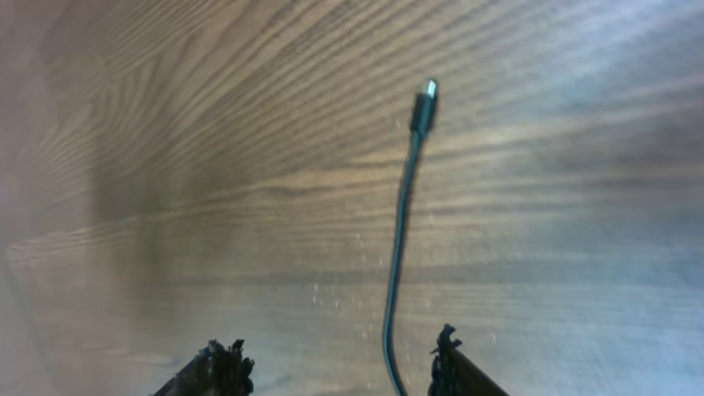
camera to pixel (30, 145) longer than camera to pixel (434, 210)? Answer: yes
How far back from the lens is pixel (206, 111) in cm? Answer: 34.5
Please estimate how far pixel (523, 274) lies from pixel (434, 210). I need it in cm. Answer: 5.8
